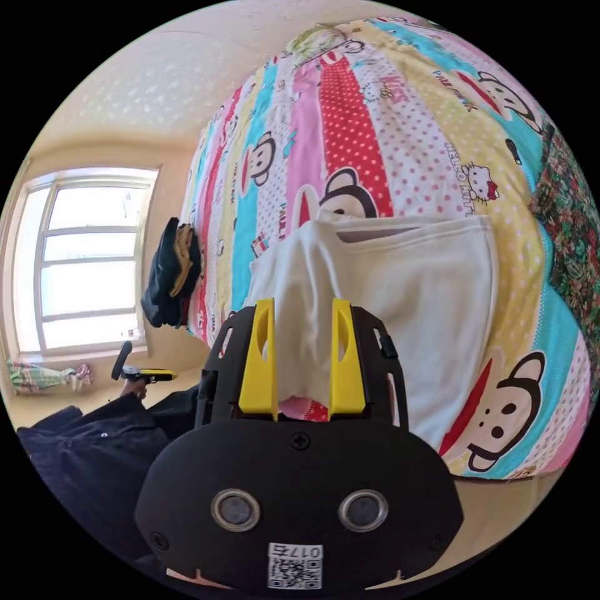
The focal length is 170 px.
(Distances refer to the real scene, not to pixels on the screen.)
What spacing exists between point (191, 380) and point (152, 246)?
4.522 feet

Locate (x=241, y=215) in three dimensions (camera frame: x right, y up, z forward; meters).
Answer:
(-0.171, 0.277, 0.477)

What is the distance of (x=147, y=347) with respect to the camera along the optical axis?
52.91 inches

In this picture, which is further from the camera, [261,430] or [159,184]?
[159,184]

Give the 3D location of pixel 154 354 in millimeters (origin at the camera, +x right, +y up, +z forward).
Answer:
(-1472, -492, 1404)

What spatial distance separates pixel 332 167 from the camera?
26.2 cm

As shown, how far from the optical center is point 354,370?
71 millimetres

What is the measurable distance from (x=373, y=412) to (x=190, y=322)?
1.025 m

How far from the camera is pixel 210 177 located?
0.671 m

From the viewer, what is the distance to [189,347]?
1669 millimetres

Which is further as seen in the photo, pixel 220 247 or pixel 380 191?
pixel 220 247

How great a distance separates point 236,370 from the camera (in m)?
0.072

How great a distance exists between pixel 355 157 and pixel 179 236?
853 millimetres

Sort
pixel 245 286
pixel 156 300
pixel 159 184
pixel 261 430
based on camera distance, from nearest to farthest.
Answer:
1. pixel 261 430
2. pixel 245 286
3. pixel 156 300
4. pixel 159 184

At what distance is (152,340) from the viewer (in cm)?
138.0

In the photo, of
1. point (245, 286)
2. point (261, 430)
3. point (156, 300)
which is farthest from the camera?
point (156, 300)

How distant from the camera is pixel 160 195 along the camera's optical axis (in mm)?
1193

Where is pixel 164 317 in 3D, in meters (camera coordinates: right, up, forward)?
(-0.749, -0.065, 0.811)

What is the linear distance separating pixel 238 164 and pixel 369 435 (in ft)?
2.451

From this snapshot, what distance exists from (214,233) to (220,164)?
359 millimetres

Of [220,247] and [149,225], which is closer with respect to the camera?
[220,247]

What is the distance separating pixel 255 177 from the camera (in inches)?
16.76

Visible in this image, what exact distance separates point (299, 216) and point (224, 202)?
41.3 centimetres
